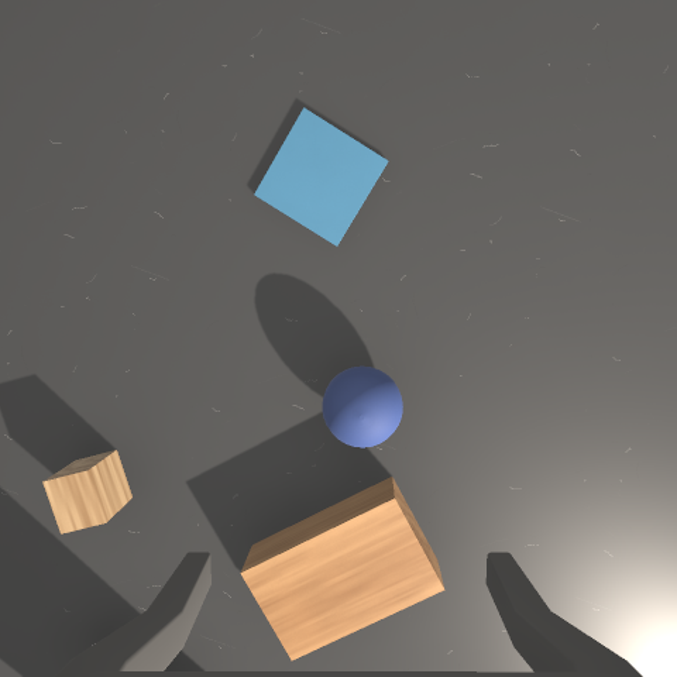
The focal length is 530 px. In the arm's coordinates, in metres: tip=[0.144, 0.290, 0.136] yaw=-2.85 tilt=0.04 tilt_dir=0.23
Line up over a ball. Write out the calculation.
Ball: pixel (363, 406)
Spot straight below the gripper: (357, 436)
Offset right in the image ≈ 0.003 m
Offset up in the image ≈ 0.016 m
Image right, in the arm's axes = (cos(yaw), sin(yaw)) = (cos(-2.85), sin(-2.85)) = (-0.958, -0.287)
Image up, in the arm's axes = (-sin(yaw), cos(yaw)) = (0.287, -0.958)
Move = offset right × image right + offset up × image up = 0.003 × (-0.958, -0.287) + 0.016 × (0.287, -0.958) = (0.002, -0.016) m
Goal = tip + move = (0.144, 0.290) + (0.002, -0.016) = (0.146, 0.274) m
Distance to move = √(0.002² + (-0.016)²) = 0.016 m
Already lined up (within 0.02 m)? 0.016 < 0.02, so yes
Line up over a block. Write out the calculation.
Block: pixel (342, 569)
Spot straight below the gripper: (357, 436)
Offset right in the image ≈ -0.008 m
Offset up in the image ≈ -0.077 m
Image right, in the arm's axes = (cos(yaw), sin(yaw)) = (cos(-2.85), sin(-2.85)) = (-0.958, -0.287)
Image up, in the arm's axes = (-sin(yaw), cos(yaw)) = (0.287, -0.958)
Move = offset right × image right + offset up × image up = -0.008 × (-0.958, -0.287) + (-0.077) × (0.287, -0.958) = (-0.014, 0.076) m
Goal = tip + move = (0.144, 0.290) + (-0.014, 0.076) = (0.130, 0.366) m
Distance to move = √((-0.014)² + 0.076²) = 0.077 m
Already lined up (within 0.02 m)? 0.077 ≥ 0.02, so no
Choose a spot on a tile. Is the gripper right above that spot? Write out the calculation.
Tile: pixel (320, 177)
Spot straight below the gripper: (357, 436)
Offset right in the image ≈ -0.022 m
Offset up in the image ≈ 0.133 m
Image right, in the arm's axes = (cos(yaw), sin(yaw)) = (cos(-2.85), sin(-2.85)) = (-0.958, -0.287)
Image up, in the arm's axes = (-sin(yaw), cos(yaw)) = (0.287, -0.958)
Move = offset right × image right + offset up × image up = -0.022 × (-0.958, -0.287) + 0.133 × (0.287, -0.958) = (0.059, -0.121) m
Goal = tip + move = (0.144, 0.290) + (0.059, -0.121) = (0.203, 0.169) m
Distance to move = √(0.059² + (-0.121)²) = 0.135 m
Lined up (within 0.02 m)? 0.135 ≥ 0.02, so no
